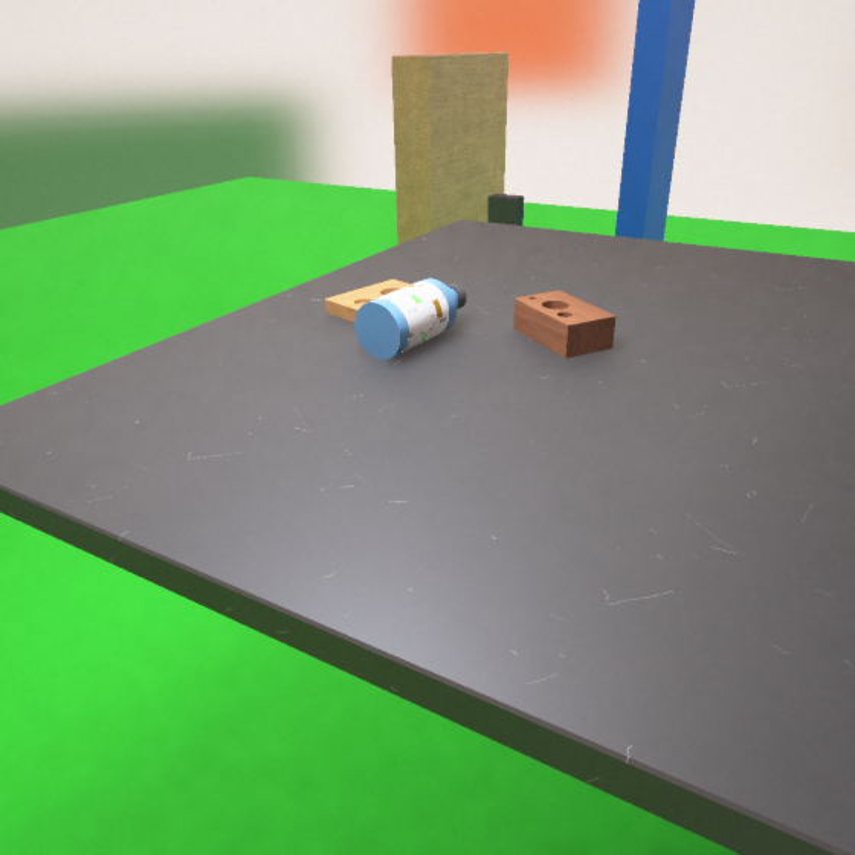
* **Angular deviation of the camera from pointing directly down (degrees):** 62 deg
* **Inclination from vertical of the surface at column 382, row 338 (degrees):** 0 deg
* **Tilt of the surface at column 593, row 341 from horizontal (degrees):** 90 deg
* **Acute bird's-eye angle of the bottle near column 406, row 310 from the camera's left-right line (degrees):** 53 deg
